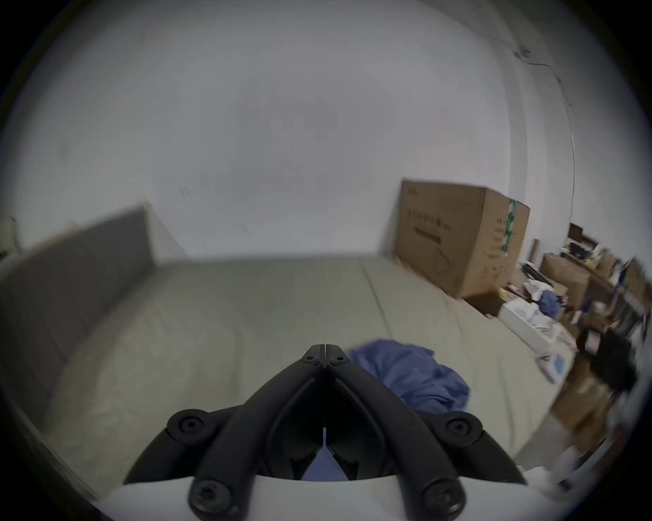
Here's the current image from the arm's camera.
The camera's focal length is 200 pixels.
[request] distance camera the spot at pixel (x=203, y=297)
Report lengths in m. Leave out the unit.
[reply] 0.636
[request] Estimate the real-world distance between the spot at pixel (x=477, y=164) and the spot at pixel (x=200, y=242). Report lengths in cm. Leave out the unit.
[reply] 205.9
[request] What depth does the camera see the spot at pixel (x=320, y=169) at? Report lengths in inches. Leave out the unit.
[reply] 38.0
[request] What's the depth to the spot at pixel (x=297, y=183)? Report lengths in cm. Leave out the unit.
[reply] 96.6
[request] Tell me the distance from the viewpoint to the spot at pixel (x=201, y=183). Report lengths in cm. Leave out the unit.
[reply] 83.4
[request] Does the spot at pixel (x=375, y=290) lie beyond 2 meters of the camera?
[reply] No.
